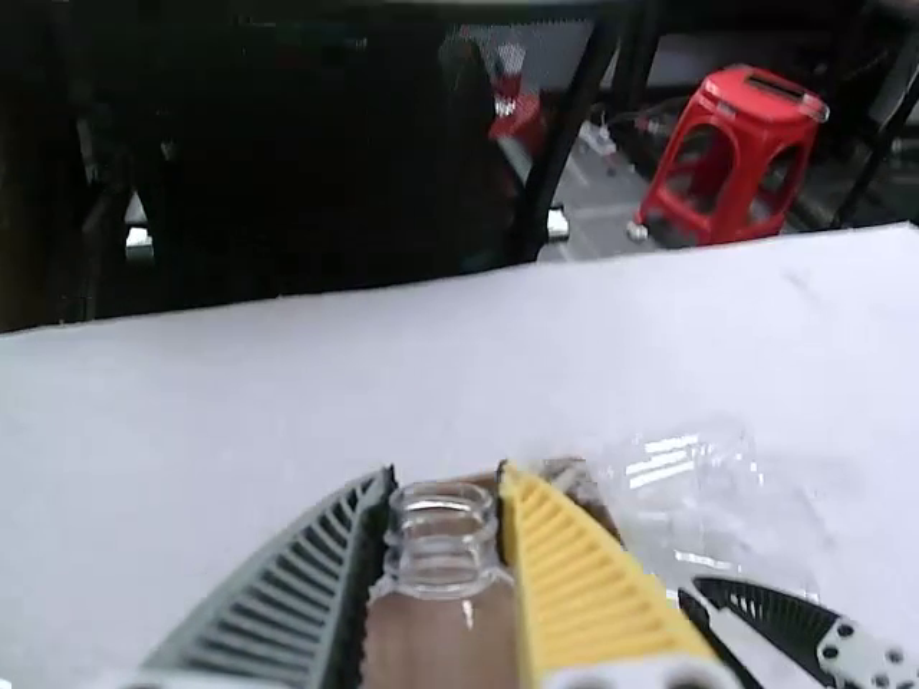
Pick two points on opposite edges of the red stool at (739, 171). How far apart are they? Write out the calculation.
Actual span ≈ 38.7 cm
Opposite edges: (671, 140), (792, 196)
Span in pixels = √((792 - 671)² + (196 - 140)²) = 133 px
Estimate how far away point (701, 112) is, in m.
1.863
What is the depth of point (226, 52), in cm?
50.5
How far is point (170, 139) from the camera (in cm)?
56.5
